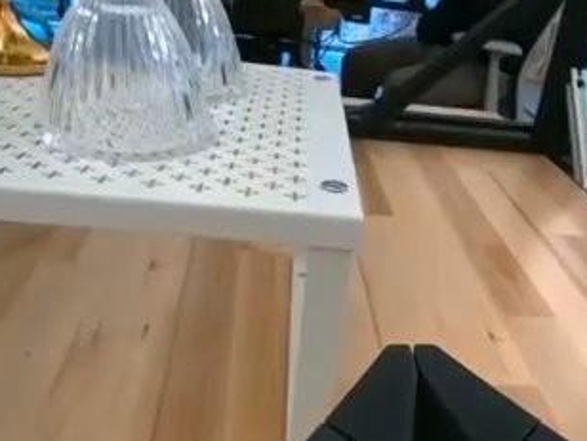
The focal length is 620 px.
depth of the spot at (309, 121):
12 inches.
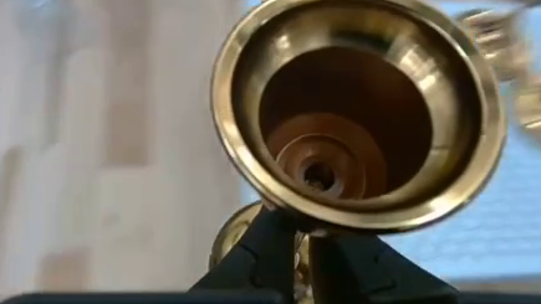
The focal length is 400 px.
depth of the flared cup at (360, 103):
4 inches.
